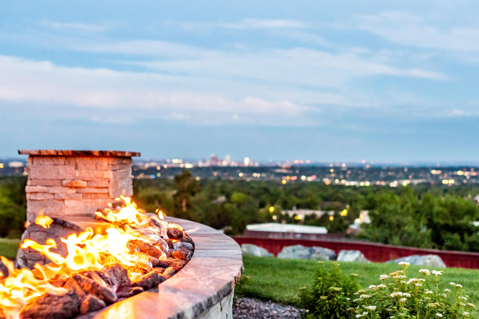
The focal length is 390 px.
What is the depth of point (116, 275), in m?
2.514
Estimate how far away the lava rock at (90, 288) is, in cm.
228.5
